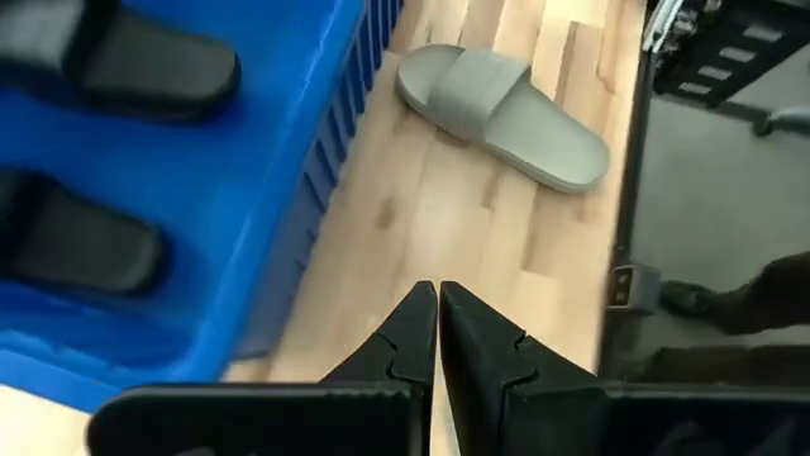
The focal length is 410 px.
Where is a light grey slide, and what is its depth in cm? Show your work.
Location: (465, 86)
Endpoints: (409, 54), (608, 164)
Apparent size = √((608 − 409)² + (164 − 54)²) = 227 px
Real size ≈ 25.4 cm
Distance = focal length × real size ÷ apparent size = 410 × 25.4 ÷ 227 = 45.9 cm
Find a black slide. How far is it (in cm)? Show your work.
Location: (77, 246)
Endpoints: (73, 288), (84, 200)
Apparent size = √((84 − 73)² + (288 − 200)²) = 89 px
Real size ≈ 9.0 cm
Distance = focal length × real size ÷ apparent size = 410 × 9.0 ÷ 89 = 41.5 cm
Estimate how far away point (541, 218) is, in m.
0.457
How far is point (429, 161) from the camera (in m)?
0.468
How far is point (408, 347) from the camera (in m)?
0.069
